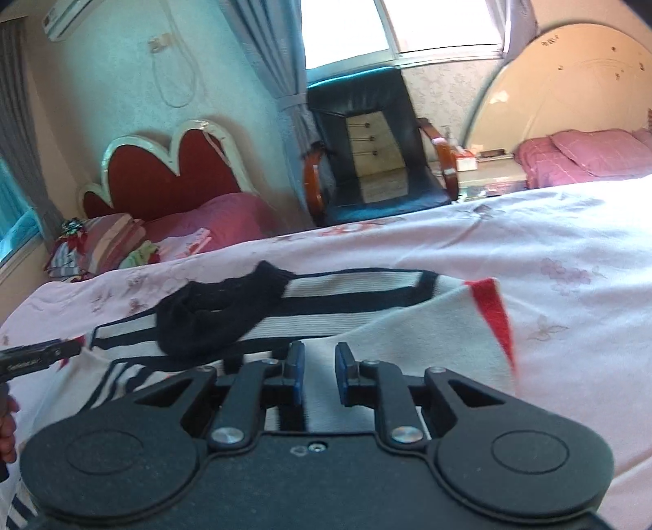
What is the distance between the camera and the spot at (528,193)?
27.2 cm
The spot at (527,299) is how far from the camera?
18.2 cm
For my depth test, please say which of the spot at (109,257) and the spot at (401,27) is the farther object.
the spot at (109,257)
In this picture, how far from the camera is the spot at (558,228)?
21.7 cm
Is the gap between the camera and the spot at (569,224) smaller than 43 cm? Write 1 for yes and 0 for no.
1
